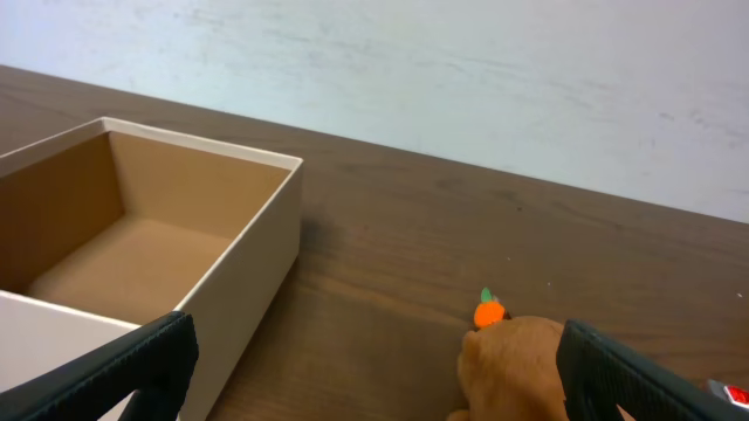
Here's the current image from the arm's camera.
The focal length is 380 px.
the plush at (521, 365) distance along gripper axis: 8cm
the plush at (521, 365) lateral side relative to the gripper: Right
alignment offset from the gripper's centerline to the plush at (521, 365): Right 8cm, down 9cm
